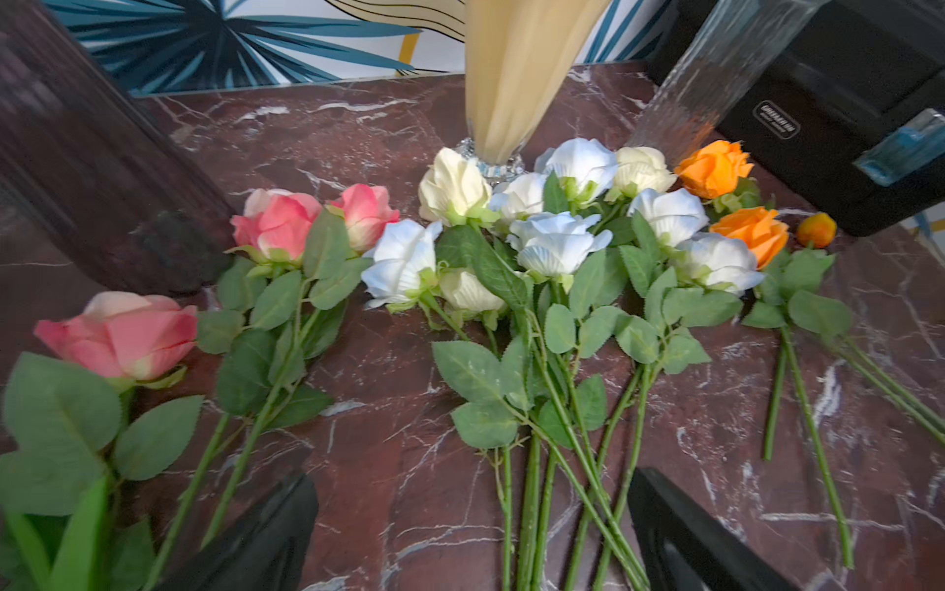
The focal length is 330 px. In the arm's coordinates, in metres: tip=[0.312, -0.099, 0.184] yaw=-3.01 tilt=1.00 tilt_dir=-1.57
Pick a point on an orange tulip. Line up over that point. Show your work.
Orange tulip: pixel (753, 224)
Spot straight below the gripper: (425, 491)
Gap right in the picture: about 0.330 m
Gap up in the picture: about 0.234 m
Picture right, in the arm's axes = (cos(yaw), sin(yaw)) = (cos(-3.01), sin(-3.01)) = (-0.991, -0.131)
Picture up, in the arm's axes = (-sin(yaw), cos(yaw)) = (0.131, -0.991)
Move = gap right * picture right + gap up * picture up = 0.330 * (-0.991, -0.131) + 0.234 * (0.131, -0.991) = (-0.296, -0.275) m
New position = tip + move = (0.312, -0.099) + (-0.296, -0.275) = (0.016, -0.374) m
Length of the move = sqrt((-0.296)^2 + (-0.275)^2) = 0.404 m
Already lined up (within 0.02 m)? 0.404 >= 0.02, so no
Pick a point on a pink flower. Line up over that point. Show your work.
Pink flower: pixel (133, 333)
Spot straight below the gripper: (425, 491)
Gap right in the picture: about -0.196 m
Gap up in the picture: about 0.081 m
Picture right, in the arm's axes = (cos(yaw), sin(yaw)) = (cos(-3.01), sin(-3.01)) = (-0.991, -0.131)
Picture up, in the arm's axes = (-sin(yaw), cos(yaw)) = (0.131, -0.991)
Move = gap right * picture right + gap up * picture up = -0.196 * (-0.991, -0.131) + 0.081 * (0.131, -0.991) = (0.205, -0.055) m
New position = tip + move = (0.312, -0.099) + (0.205, -0.055) = (0.517, -0.154) m
Length of the move = sqrt(0.205^2 + (-0.055)^2) = 0.212 m
Already lined up (within 0.02 m)? 0.212 >= 0.02, so no
